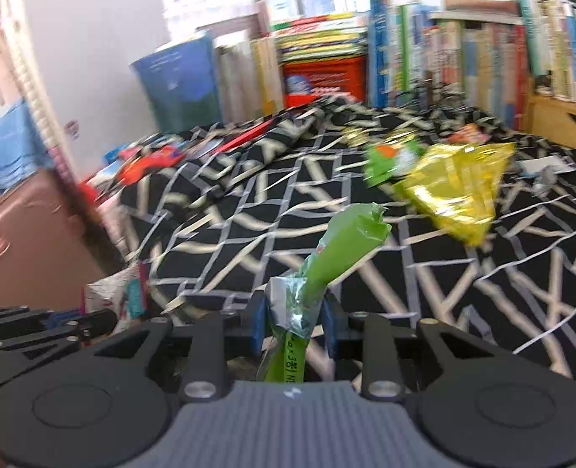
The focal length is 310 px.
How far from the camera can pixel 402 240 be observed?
1.090 feet

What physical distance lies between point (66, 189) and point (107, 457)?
2.615ft

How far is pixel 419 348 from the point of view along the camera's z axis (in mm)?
78

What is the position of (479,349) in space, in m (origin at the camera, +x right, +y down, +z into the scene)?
(0.049, 0.030, 0.066)

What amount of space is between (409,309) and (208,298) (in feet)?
0.660

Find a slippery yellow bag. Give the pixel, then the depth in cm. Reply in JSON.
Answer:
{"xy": [458, 186], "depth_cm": 33.7}

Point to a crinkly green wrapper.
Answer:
(340, 246)

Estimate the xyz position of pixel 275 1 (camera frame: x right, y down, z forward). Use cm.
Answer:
(-4.2, -72.4, 78.8)

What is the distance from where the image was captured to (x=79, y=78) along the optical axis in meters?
0.501

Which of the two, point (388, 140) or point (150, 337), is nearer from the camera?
point (150, 337)

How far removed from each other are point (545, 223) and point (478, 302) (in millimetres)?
170

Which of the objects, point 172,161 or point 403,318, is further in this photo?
point 172,161

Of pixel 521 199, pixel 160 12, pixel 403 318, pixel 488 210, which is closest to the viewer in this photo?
pixel 403 318

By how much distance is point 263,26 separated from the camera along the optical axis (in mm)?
824

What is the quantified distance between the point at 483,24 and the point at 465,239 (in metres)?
0.481

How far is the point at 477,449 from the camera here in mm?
36

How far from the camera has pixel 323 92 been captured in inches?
27.98

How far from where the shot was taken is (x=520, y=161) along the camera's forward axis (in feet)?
1.364

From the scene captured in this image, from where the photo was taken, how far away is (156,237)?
0.410m
